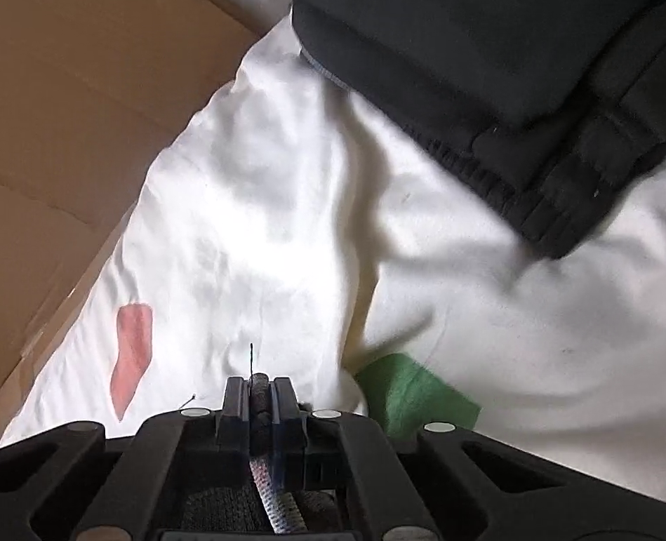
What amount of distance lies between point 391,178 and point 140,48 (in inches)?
9.91

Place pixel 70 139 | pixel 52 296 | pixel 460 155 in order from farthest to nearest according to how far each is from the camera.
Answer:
pixel 52 296 → pixel 70 139 → pixel 460 155

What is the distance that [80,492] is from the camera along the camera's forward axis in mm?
68

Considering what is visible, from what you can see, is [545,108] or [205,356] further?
[205,356]

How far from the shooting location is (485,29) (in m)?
0.172

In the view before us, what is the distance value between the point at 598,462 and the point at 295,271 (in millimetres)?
161

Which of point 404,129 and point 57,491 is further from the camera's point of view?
point 404,129

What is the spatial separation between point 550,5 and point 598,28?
0.021 metres

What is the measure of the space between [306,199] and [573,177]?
132 millimetres

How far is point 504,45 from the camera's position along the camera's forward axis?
0.166 meters

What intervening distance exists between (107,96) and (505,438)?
0.372 m

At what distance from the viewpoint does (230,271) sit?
28.4 cm

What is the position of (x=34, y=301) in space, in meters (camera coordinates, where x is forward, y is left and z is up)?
(0.489, 0.314, -0.034)

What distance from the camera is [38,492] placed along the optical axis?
0.192 ft

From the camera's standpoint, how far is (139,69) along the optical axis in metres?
0.368

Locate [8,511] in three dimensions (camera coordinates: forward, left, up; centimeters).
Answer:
(5.2, 4.0, -3.2)

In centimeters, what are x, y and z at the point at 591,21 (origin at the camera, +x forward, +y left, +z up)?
(14.3, -8.8, 8.0)

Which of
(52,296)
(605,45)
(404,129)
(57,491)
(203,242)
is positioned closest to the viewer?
(57,491)

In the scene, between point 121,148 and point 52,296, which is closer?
point 121,148

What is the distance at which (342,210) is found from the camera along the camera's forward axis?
0.225 meters

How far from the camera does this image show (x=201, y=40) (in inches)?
14.63

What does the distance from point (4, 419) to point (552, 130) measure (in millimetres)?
615

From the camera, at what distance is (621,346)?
14.2 cm
